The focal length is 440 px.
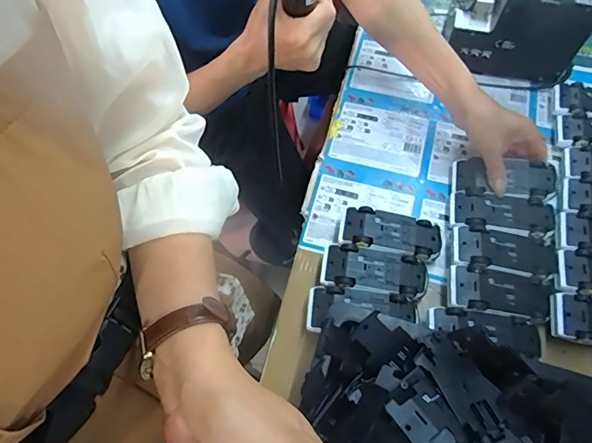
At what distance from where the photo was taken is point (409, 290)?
52.6 cm

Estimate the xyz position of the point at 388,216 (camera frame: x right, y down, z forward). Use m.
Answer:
(0.118, -0.007, 0.564)

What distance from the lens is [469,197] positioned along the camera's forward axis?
578mm

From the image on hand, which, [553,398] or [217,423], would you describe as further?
[553,398]

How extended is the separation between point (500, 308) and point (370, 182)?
0.237 metres

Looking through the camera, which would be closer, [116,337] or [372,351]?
[116,337]

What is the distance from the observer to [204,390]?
8.64 inches

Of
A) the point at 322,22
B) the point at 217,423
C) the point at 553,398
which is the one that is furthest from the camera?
the point at 322,22

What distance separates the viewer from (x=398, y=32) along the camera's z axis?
23.61 inches

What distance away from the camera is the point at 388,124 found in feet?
2.202

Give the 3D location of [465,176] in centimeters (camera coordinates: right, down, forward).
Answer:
(23.0, -6.2, 59.8)

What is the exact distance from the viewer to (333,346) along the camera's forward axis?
17.16 inches

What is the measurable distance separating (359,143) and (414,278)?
0.750 ft

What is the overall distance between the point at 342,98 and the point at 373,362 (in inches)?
16.83

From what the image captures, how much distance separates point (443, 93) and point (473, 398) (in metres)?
0.385

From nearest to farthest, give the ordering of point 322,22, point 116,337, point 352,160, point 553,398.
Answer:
point 116,337 → point 553,398 → point 322,22 → point 352,160

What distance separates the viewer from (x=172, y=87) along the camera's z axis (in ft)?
0.992

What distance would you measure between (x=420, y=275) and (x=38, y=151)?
1.493 ft

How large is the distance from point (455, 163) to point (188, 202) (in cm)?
43.3

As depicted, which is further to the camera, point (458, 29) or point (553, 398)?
point (458, 29)

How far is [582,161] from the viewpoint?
595 millimetres

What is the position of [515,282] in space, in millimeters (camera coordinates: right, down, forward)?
(260, 72, 523)

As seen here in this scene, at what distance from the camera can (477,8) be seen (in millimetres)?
658
